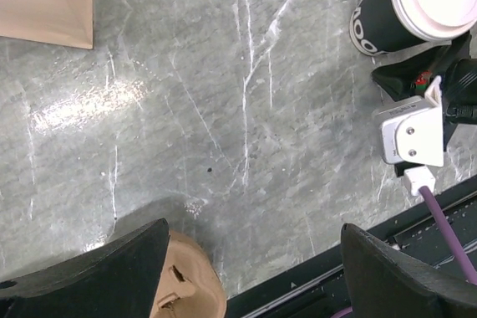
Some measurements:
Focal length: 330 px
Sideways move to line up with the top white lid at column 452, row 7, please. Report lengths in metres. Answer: Right by 0.158 metres.
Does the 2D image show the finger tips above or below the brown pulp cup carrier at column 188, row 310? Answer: Above.
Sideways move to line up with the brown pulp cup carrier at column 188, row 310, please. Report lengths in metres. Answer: Left by 0.069 metres.
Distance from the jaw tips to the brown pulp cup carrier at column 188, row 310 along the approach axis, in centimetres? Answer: 2.8 centimetres.
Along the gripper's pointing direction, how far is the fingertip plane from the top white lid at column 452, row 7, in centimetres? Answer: 21.1 centimetres.
